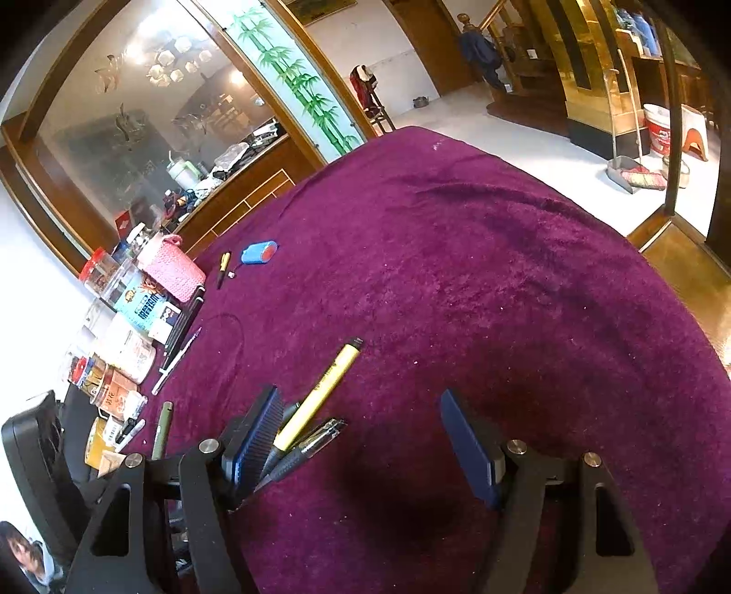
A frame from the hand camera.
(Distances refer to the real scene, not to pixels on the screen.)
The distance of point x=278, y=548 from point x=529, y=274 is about 23.6 centimeters.
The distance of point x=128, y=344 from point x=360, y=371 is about 46.8 centimeters.
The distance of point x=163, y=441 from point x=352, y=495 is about 26.2 centimeters.
